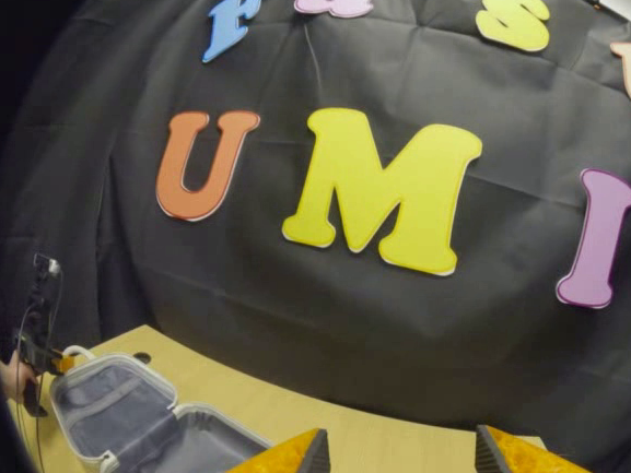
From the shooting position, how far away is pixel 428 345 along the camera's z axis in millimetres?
695

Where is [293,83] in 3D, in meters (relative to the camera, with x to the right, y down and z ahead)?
(-0.072, -0.430, 0.816)

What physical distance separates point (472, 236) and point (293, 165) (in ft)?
1.41

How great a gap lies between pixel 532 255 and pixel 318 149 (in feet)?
1.71

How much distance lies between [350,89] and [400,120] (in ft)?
0.50

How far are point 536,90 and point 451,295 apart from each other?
0.57m

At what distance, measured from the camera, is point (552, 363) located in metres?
0.61

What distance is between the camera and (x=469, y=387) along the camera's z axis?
2.206 feet

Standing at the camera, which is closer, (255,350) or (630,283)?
(630,283)

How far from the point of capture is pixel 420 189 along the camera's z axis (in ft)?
2.34

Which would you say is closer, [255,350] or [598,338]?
[598,338]

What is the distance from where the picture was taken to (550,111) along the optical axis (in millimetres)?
625

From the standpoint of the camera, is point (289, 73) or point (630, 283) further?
point (289, 73)

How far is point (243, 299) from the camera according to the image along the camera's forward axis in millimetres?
853

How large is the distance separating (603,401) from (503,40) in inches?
40.32

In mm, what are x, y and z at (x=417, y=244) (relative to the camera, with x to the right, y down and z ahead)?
(206, 14, 712)

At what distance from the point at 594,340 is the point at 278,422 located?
73.2 cm

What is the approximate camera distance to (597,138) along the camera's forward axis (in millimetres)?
590

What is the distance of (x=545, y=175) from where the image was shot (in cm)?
62.7

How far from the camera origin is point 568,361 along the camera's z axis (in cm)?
59.9

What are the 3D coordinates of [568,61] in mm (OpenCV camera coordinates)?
(540, -521, 606)
